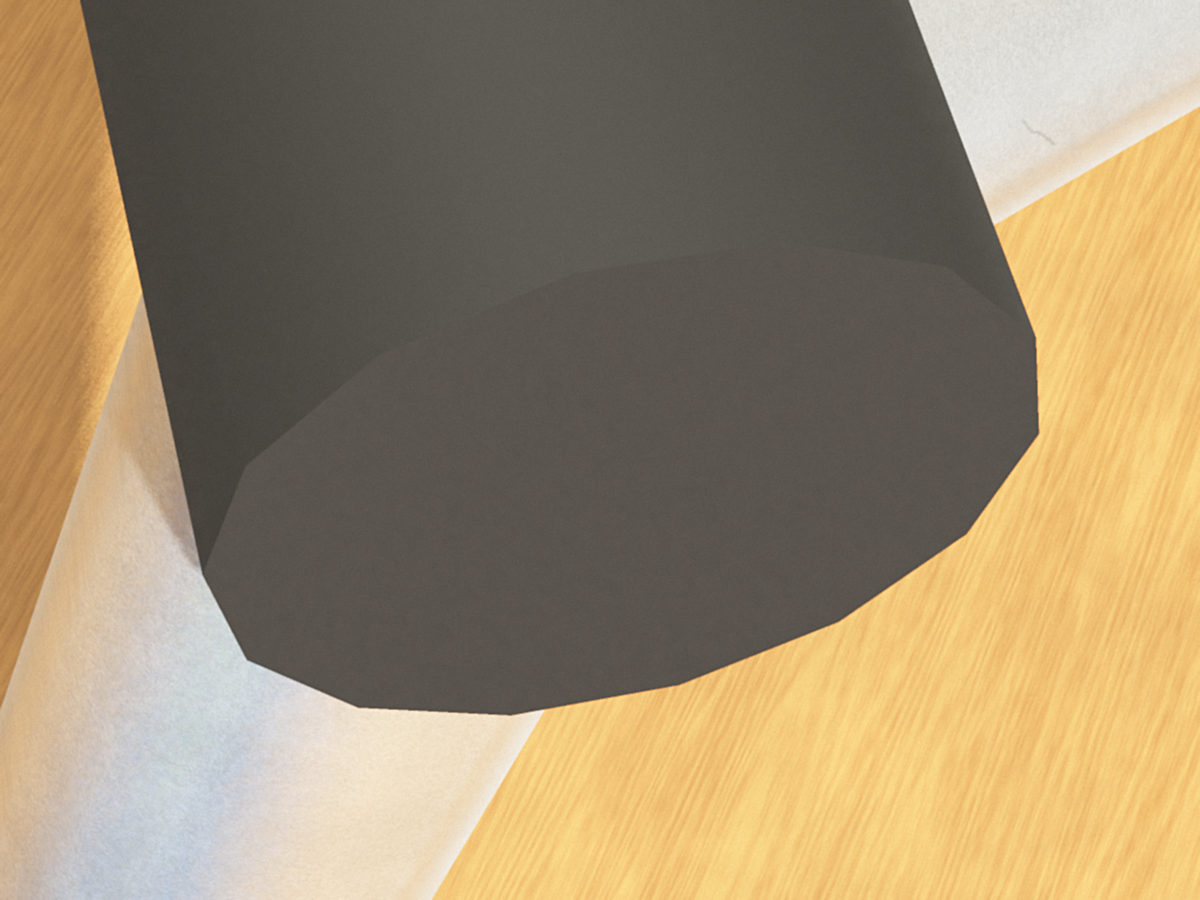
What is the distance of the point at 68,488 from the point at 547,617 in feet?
1.989

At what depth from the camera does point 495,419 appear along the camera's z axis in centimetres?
30.8

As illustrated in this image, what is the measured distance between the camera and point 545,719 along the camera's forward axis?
2.979 ft

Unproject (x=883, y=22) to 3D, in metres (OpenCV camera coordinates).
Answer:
(0.028, -0.042, 0.328)

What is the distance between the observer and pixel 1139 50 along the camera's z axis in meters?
0.393

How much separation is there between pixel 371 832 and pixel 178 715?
0.031 metres

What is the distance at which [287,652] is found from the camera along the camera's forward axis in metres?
0.336

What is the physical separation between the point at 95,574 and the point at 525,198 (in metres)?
0.119

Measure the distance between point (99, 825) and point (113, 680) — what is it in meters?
0.028

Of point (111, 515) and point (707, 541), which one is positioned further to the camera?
point (111, 515)

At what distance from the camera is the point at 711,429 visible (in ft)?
1.048

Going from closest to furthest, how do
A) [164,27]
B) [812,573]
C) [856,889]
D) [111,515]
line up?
[164,27]
[812,573]
[111,515]
[856,889]

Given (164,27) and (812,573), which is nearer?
(164,27)

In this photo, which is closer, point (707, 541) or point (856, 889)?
point (707, 541)

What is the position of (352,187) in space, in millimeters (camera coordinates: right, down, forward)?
(-23, -24, 303)

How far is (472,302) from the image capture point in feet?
0.961

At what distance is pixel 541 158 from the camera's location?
29.7 centimetres

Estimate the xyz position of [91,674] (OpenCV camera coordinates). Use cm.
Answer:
(-6.2, 2.8, 40.6)

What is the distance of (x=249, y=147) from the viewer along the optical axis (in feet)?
1.031

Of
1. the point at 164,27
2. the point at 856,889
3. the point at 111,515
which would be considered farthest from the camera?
the point at 856,889

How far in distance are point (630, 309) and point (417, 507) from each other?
0.034 meters

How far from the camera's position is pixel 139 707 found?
1.306ft

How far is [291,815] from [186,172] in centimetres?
11.0
